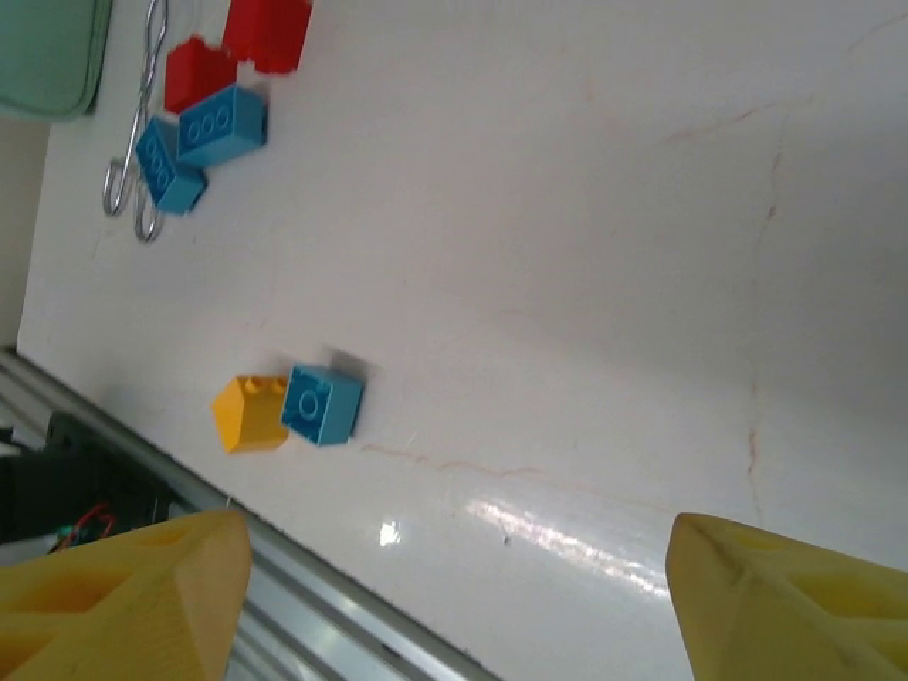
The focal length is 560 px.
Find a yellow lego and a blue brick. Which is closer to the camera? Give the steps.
Yellow lego: at (247, 407), depth: about 28.6 cm
Blue brick: at (222, 128), depth: about 33.1 cm
Comparison: 28.6 < 33.1
Answer: yellow lego
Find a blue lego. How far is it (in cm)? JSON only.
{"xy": [322, 397], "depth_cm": 26.8}
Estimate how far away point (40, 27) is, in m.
0.454
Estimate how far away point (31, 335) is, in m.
0.558
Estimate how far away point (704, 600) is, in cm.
8.2
